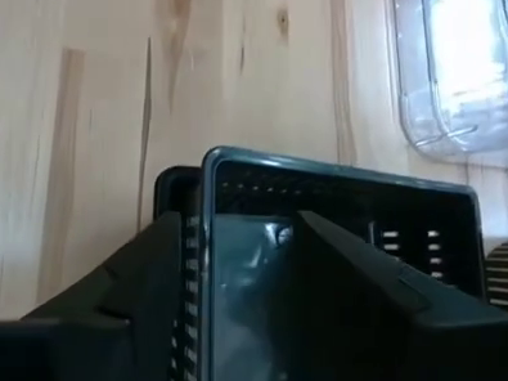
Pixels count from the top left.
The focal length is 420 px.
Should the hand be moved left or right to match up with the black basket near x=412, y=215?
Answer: right
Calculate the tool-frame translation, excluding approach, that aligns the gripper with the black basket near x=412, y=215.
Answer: right: 8.8 cm, down: 3.9 cm
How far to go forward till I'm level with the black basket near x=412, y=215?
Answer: 8.5 cm
